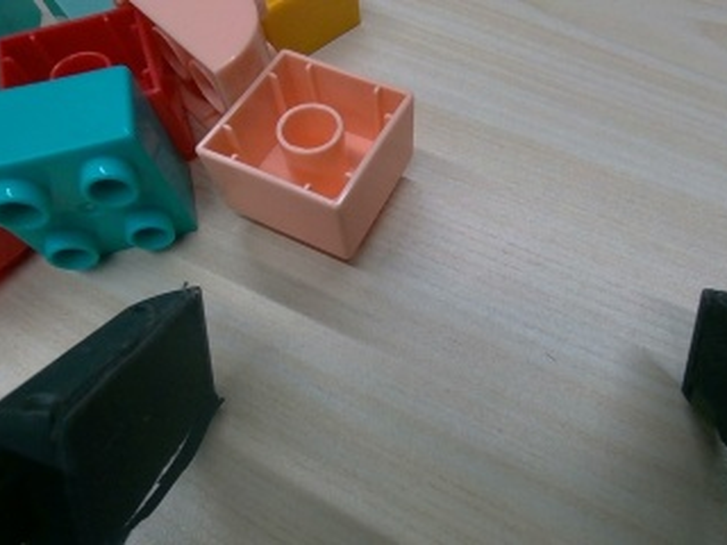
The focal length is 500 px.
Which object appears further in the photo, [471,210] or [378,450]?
[471,210]

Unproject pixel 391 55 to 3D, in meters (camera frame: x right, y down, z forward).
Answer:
(0.008, -0.062, 0.140)

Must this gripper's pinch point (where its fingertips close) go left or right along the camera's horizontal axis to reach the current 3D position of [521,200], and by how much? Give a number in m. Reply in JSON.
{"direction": "right", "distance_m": 0.019}

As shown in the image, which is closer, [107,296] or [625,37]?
[107,296]

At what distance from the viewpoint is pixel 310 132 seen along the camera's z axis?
0.105 metres

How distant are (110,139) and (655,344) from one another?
0.110m

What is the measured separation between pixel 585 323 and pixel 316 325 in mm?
56

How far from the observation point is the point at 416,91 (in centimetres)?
13.3

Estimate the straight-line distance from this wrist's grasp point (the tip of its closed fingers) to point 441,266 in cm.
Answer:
0.8

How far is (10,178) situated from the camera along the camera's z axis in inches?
3.51

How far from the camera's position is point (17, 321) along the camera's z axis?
0.110 metres

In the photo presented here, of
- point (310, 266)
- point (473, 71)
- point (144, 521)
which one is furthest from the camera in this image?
point (473, 71)

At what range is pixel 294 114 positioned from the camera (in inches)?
3.99

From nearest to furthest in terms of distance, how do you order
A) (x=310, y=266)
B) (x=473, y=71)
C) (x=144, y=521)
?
(x=144, y=521), (x=310, y=266), (x=473, y=71)

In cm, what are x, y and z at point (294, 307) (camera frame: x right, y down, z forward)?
(-1.4, 0.7, 10.6)

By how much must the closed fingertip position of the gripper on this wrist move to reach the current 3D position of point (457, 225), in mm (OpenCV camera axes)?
(4, -17, 1)

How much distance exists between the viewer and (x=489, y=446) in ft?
0.296

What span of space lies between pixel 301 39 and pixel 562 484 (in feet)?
0.410

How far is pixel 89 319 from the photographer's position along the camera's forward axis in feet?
0.356

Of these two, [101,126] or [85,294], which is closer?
[101,126]

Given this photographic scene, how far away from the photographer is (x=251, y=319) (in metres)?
0.106

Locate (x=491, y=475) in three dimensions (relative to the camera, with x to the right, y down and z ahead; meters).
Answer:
(0.023, 0.037, 0.088)

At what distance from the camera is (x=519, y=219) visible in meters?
0.112

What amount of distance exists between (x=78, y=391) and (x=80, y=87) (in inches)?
2.51

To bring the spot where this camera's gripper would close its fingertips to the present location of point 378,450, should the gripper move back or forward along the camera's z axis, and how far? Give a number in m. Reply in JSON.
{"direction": "back", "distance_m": 0.020}

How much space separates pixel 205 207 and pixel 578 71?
0.106 meters

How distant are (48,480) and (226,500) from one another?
0.042m
